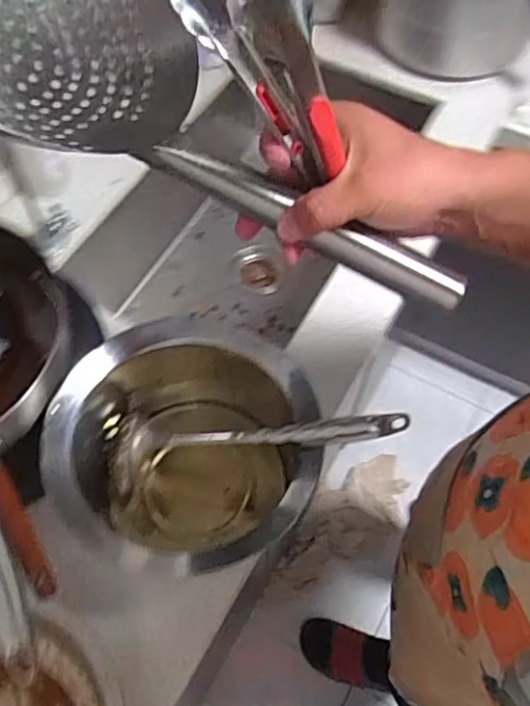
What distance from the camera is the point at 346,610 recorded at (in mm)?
1471

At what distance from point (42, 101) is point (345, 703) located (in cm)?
139.3

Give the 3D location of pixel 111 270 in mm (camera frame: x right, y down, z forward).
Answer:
(-276, -146, 1110)

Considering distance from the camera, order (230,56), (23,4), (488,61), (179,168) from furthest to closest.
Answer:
(488,61), (23,4), (179,168), (230,56)

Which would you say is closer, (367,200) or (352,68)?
(367,200)

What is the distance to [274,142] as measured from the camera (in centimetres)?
41.1

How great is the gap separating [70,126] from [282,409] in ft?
1.460

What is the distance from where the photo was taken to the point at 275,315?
1.097 metres

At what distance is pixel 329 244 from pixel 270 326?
0.677m

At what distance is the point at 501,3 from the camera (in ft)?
3.218

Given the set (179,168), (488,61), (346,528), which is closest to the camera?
(179,168)

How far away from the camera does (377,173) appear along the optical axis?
0.376 m

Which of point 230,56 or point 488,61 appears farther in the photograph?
point 488,61

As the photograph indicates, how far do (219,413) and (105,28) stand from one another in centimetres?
42.9

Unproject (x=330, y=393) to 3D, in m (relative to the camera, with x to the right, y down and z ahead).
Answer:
(0.085, 0.054, 0.807)

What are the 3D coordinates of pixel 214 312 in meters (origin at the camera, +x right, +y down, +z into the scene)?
(-0.090, -0.071, 1.103)

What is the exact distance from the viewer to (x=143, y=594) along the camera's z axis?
2.137 feet

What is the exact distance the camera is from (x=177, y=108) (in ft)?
1.453

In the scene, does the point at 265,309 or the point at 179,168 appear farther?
the point at 265,309

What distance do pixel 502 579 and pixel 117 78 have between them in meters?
0.455

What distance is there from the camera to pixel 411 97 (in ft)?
3.627

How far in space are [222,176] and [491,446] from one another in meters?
0.281

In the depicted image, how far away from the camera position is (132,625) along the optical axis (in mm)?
637
